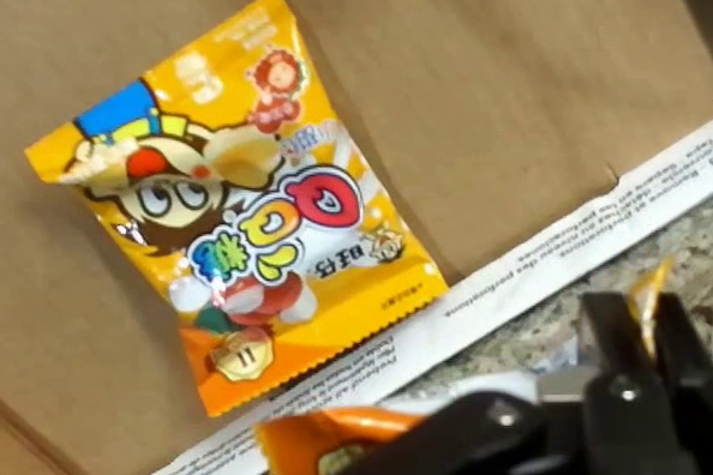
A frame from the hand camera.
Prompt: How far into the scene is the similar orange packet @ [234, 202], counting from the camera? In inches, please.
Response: It's about 11.3 in away.

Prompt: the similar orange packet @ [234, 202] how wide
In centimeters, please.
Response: Maybe 8.1 cm.

